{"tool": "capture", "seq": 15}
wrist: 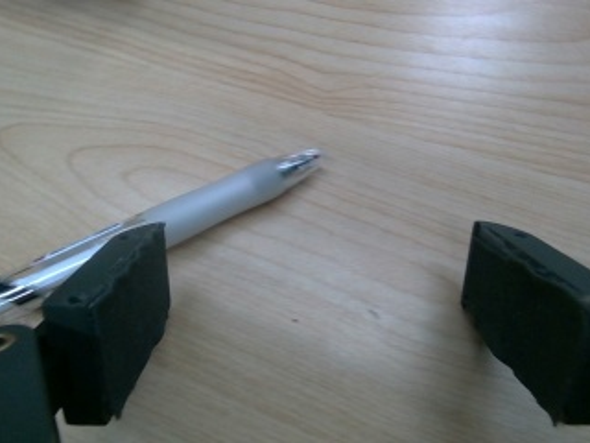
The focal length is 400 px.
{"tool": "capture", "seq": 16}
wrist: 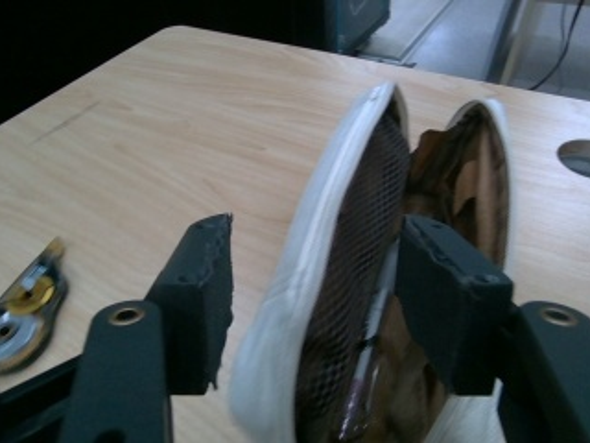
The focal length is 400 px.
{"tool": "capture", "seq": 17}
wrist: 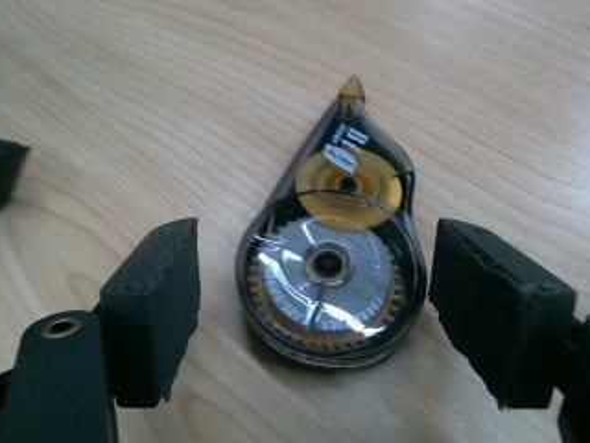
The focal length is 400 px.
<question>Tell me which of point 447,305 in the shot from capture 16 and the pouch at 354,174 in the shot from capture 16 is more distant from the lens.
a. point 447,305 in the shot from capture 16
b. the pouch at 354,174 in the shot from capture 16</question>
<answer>b. the pouch at 354,174 in the shot from capture 16</answer>
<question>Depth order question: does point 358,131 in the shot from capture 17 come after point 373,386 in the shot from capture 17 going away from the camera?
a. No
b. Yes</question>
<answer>b. Yes</answer>
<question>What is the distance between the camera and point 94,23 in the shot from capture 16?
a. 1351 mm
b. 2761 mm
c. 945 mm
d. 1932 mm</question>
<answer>c. 945 mm</answer>
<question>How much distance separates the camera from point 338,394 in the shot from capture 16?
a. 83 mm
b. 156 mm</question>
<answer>b. 156 mm</answer>
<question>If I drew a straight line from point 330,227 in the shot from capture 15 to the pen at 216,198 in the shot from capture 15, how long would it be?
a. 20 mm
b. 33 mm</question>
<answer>b. 33 mm</answer>
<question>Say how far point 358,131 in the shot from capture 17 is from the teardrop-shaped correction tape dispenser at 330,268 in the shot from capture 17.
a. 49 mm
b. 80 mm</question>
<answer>a. 49 mm</answer>
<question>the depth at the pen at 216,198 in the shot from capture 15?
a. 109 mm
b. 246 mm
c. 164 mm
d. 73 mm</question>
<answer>a. 109 mm</answer>
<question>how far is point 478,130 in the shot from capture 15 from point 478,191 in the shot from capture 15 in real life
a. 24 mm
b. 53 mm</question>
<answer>a. 24 mm</answer>
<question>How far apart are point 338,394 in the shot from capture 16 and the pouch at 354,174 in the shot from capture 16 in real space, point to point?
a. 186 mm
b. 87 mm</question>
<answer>b. 87 mm</answer>
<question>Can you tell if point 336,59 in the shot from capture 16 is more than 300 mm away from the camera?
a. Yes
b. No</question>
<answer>a. Yes</answer>
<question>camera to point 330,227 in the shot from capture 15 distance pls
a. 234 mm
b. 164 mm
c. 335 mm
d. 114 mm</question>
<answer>d. 114 mm</answer>
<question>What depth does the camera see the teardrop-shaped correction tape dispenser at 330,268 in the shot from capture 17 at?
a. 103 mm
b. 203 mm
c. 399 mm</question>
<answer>a. 103 mm</answer>
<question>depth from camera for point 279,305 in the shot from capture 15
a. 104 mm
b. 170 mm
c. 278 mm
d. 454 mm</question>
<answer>a. 104 mm</answer>
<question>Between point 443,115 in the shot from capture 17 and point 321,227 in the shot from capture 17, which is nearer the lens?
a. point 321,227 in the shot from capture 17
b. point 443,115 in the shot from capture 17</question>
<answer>a. point 321,227 in the shot from capture 17</answer>
